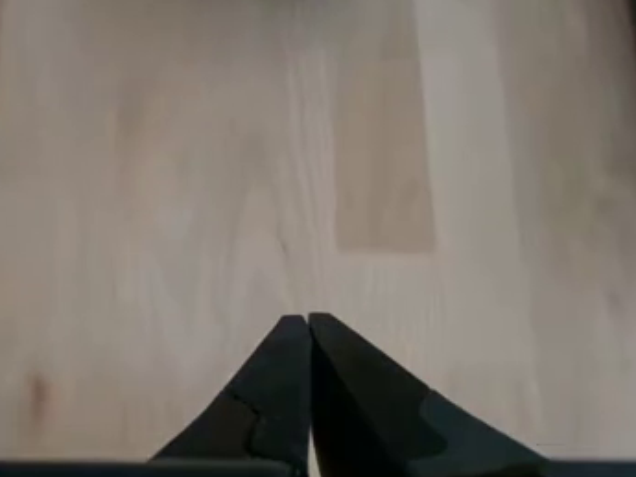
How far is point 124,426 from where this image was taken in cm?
20.2

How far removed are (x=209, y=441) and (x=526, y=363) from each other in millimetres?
239

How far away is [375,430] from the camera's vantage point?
0.218 ft

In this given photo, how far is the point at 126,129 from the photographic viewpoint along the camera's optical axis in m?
0.23

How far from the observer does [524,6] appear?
331 millimetres

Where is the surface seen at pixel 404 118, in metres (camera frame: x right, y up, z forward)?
(0.039, 0.056, 0.283)

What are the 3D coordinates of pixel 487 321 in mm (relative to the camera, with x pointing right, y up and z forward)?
(73, -36, 273)

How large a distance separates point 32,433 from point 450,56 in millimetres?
250

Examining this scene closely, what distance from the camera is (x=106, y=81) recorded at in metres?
0.23

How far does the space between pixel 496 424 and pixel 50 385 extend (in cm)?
18.1

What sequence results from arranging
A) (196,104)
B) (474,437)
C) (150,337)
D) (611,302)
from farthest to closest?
(611,302) → (196,104) → (150,337) → (474,437)

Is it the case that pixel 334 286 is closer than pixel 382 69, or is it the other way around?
pixel 334 286

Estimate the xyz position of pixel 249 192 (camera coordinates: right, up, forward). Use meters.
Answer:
(-0.029, 0.019, 0.243)

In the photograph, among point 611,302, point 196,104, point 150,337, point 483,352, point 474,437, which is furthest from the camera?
point 611,302

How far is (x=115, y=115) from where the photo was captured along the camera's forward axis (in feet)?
0.75

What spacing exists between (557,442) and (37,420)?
21.4 centimetres

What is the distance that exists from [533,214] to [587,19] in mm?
129

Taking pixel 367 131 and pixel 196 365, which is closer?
pixel 196 365

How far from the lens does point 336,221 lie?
0.837 ft

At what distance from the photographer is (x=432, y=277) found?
26.7cm

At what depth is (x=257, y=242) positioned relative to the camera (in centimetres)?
23.9

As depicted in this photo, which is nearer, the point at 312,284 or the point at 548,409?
the point at 312,284

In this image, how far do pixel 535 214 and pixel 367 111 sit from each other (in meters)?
0.10
